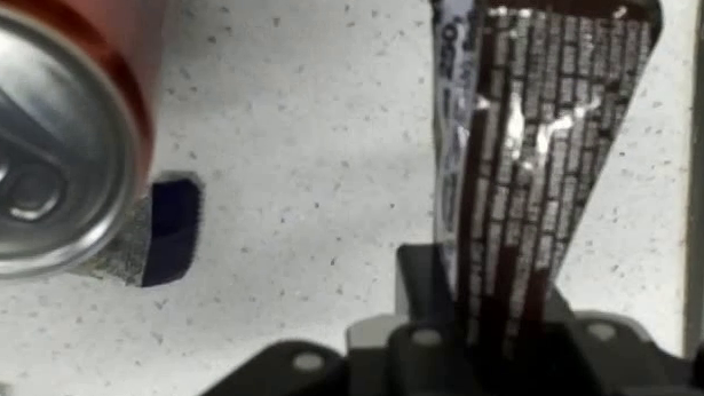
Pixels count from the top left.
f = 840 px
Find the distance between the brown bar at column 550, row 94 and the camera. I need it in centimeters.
About 12.0 cm.
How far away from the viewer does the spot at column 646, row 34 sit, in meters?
The camera is 0.117 m from the spot at column 646, row 34.
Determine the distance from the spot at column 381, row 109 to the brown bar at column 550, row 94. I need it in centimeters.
13.6 cm
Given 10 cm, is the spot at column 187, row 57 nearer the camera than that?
No
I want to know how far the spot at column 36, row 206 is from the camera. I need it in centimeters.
The camera is 13.7 cm from the spot at column 36, row 206.
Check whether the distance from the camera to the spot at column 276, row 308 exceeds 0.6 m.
No
